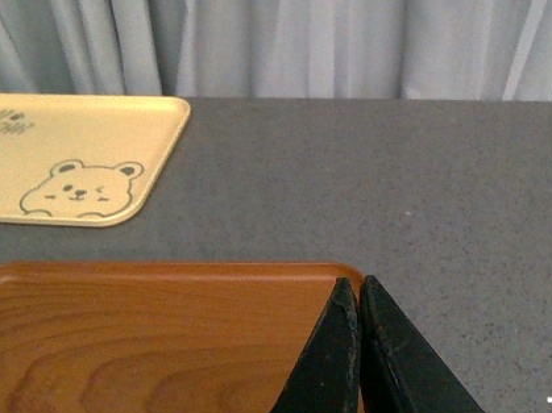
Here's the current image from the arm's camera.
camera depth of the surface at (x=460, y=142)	21.7 in
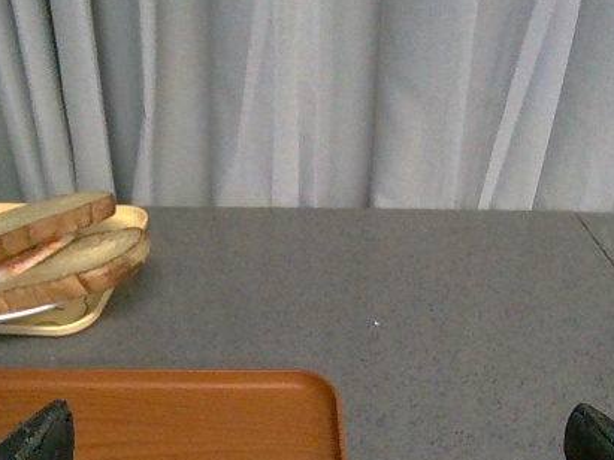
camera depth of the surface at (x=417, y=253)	24.4 in
